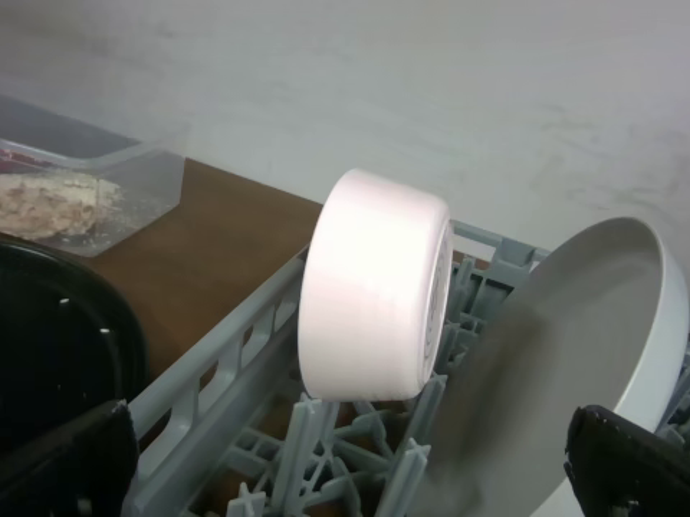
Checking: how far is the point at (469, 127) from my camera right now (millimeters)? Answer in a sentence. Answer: Looking through the camera, the point at (469, 127) is about 566 millimetres away.
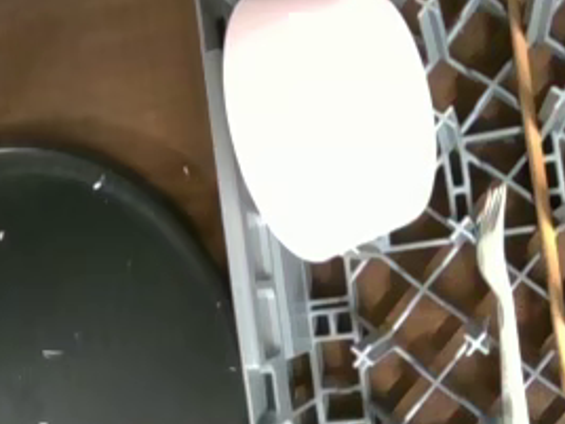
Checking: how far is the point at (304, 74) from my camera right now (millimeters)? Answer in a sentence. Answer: Looking through the camera, the point at (304, 74) is about 250 millimetres away.
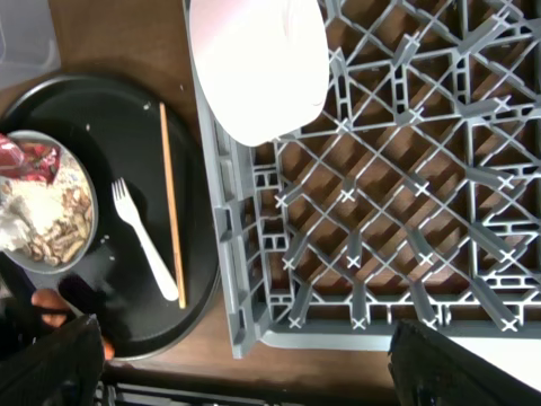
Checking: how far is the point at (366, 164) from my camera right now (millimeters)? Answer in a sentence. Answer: Looking through the camera, the point at (366, 164) is about 356 millimetres away.
